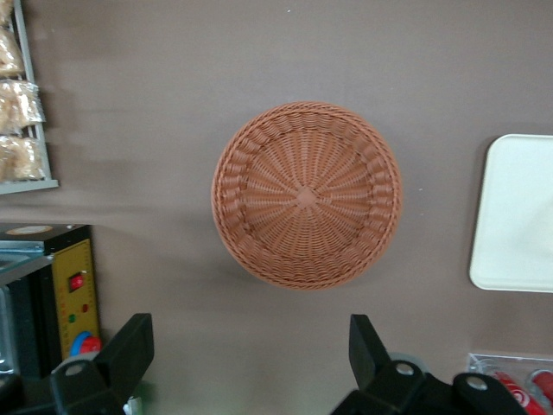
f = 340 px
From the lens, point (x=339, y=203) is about 56.3cm away.
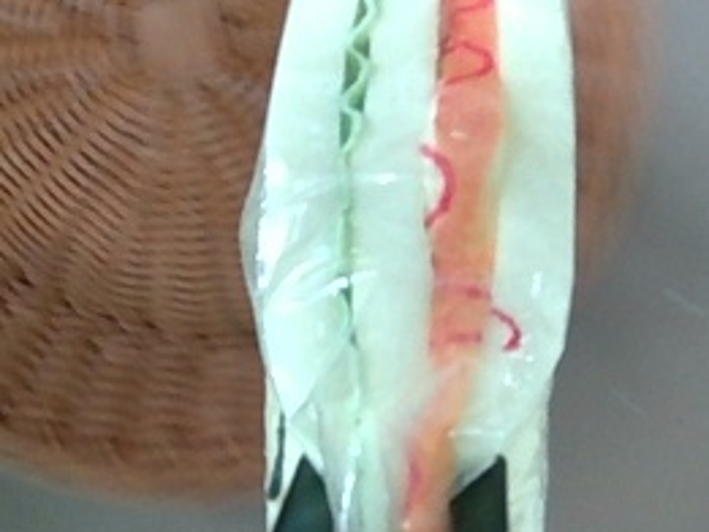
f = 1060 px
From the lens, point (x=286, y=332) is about 15.0cm away.
